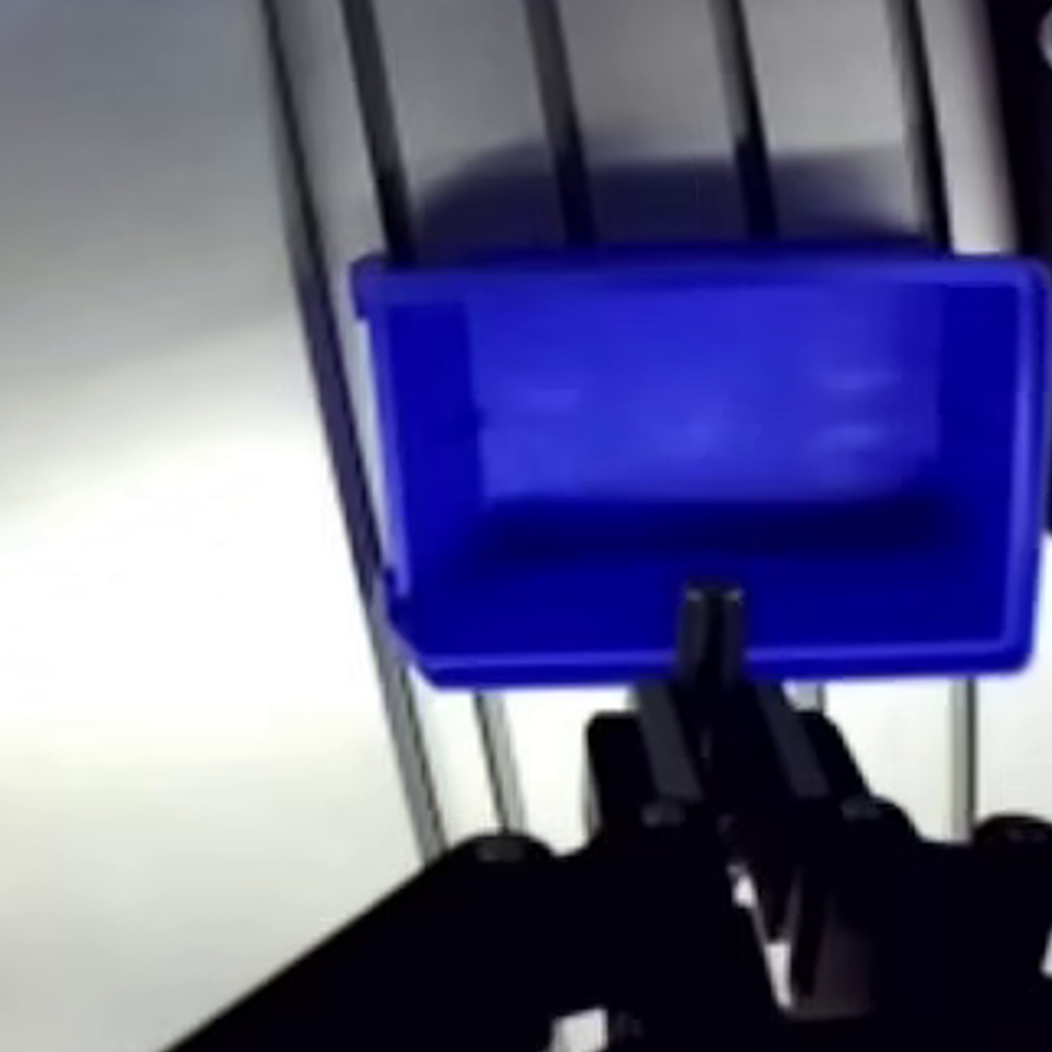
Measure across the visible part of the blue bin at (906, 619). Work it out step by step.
Physical size ≈ 17.2 cm
Edge pixels: (375, 473), (1051, 457)
Size in pixels = sqrt((1051 - 375)^2 + (473 - 457)^2) = 676 px
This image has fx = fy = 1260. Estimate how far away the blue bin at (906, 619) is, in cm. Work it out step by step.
Depth = focal length * physical size / size in pixels = 1260 * 17.2 / 676 = 32.1 cm
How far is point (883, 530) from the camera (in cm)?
35.6
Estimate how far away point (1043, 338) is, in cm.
26.4
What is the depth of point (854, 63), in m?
0.311
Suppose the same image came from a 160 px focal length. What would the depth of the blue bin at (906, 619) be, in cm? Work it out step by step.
Depth = focal length * physical size / size in pixels = 160 * 17.2 / 676 = 4.1 cm
